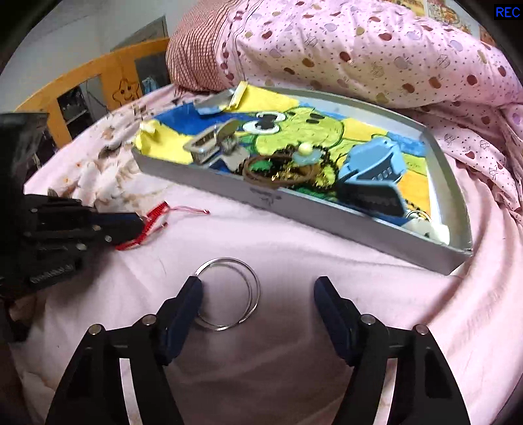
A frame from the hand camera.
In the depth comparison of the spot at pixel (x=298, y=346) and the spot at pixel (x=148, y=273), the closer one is the spot at pixel (x=298, y=346).
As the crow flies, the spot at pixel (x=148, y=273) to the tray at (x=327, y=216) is 0.13 metres.
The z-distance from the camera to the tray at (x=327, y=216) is 0.12 metres.
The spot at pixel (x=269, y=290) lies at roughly 0.11 metres from the camera.
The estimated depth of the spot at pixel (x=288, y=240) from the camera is 0.13 metres.
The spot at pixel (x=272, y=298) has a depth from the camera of 0.11 metres.
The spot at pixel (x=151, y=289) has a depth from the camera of 0.12 metres.
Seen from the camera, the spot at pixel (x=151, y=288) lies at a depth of 0.12 metres.
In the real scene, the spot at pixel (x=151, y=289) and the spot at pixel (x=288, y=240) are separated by 0.10 metres, point to point.
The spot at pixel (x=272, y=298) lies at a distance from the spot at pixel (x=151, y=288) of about 0.08 metres.
